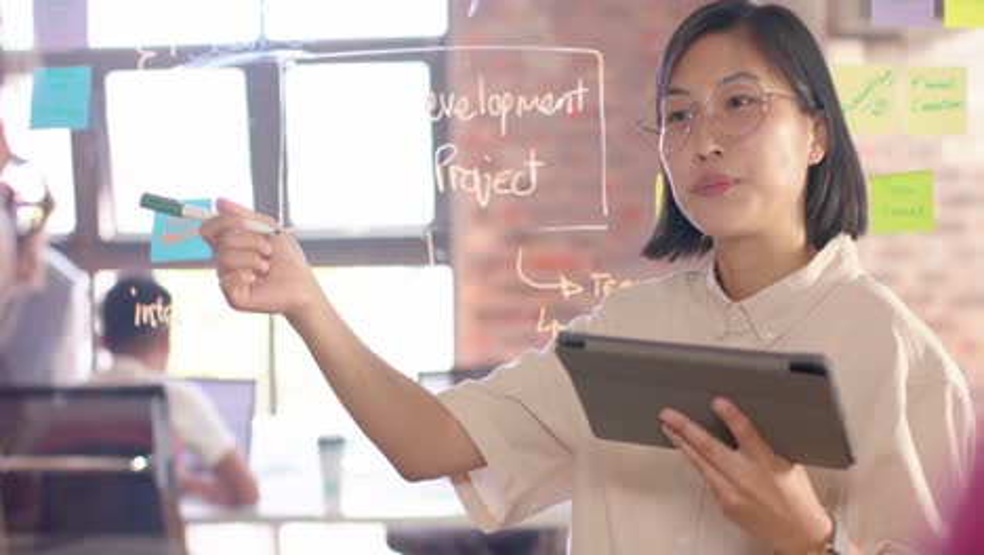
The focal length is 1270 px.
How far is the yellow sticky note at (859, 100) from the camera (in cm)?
239.5
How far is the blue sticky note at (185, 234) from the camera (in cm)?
245.1
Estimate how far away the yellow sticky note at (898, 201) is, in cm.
241.6
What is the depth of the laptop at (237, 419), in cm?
247.3
